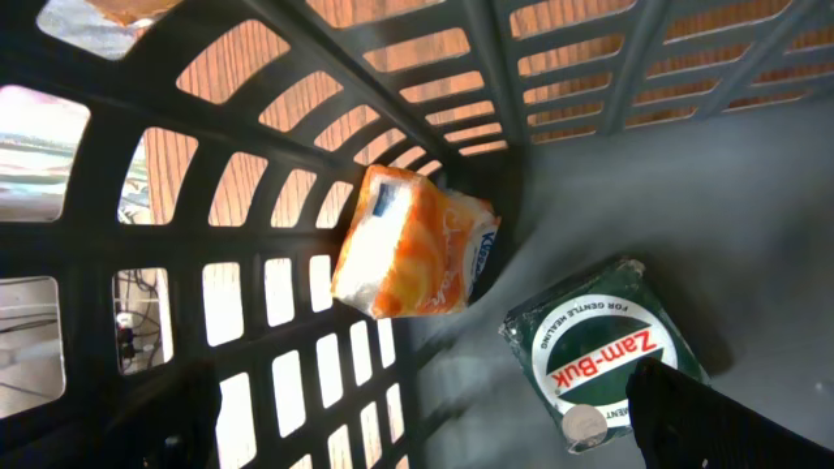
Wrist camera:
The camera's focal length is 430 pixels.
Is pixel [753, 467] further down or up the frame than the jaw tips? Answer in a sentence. In the frame, pixel [753, 467] appears further down.
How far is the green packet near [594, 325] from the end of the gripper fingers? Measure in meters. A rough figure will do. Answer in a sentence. Distance from the claw tips to the green packet near [594, 325] is estimated at 0.11 meters.
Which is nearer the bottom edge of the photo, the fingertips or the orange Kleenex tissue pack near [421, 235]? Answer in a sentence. The fingertips are nearer the bottom of the photo than the orange Kleenex tissue pack near [421, 235].
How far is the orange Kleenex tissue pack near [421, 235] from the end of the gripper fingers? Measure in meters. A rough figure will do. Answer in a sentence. Distance from the claw tips to the orange Kleenex tissue pack near [421, 235] is estimated at 0.06 meters.
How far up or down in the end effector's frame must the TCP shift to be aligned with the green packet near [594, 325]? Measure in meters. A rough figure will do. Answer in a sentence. The up/down offset of the green packet near [594, 325] from the tool axis, in the gripper frame, is 0.04 meters down.
